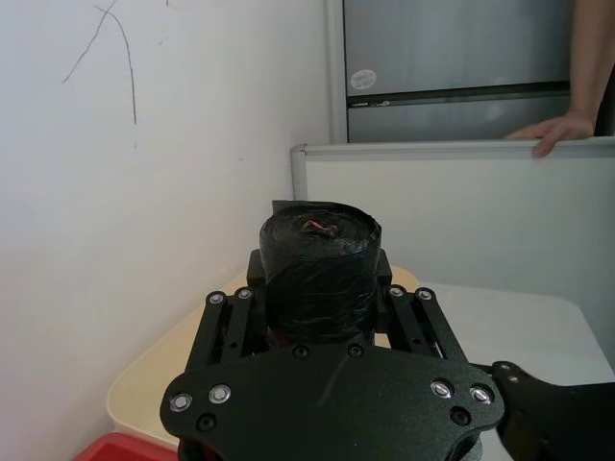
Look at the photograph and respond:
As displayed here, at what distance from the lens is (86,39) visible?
0.349 metres

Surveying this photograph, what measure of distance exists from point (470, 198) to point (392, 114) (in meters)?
0.430

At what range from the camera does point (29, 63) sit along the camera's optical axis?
0.304m

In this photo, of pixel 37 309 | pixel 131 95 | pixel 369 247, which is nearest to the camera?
pixel 369 247

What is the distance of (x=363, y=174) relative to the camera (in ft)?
2.713

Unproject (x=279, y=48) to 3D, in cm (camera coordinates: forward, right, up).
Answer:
(73.9, -5.4, 36.1)

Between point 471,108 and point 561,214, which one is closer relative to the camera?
point 561,214

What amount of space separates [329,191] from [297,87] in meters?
0.242

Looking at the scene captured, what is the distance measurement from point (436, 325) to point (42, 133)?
35.3cm

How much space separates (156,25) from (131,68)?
0.223 feet

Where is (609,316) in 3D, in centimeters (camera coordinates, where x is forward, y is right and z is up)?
(73.1, 59.2, -16.5)

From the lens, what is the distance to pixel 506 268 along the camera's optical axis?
30.54 inches

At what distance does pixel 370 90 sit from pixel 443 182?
17.76 inches

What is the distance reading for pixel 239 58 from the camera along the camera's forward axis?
1.986 feet

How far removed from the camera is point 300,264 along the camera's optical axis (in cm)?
14.4

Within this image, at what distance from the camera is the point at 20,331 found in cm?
32.3

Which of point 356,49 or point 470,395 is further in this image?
point 356,49

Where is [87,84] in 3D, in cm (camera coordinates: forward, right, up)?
(35.7, -20.9, 14.0)

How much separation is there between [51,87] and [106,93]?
0.194 feet

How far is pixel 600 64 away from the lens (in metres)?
0.736

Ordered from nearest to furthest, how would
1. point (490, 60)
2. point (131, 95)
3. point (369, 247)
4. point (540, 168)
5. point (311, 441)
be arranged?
point (311, 441) → point (369, 247) → point (131, 95) → point (540, 168) → point (490, 60)

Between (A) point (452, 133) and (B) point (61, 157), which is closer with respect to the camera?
(B) point (61, 157)

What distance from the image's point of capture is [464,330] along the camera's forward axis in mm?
622
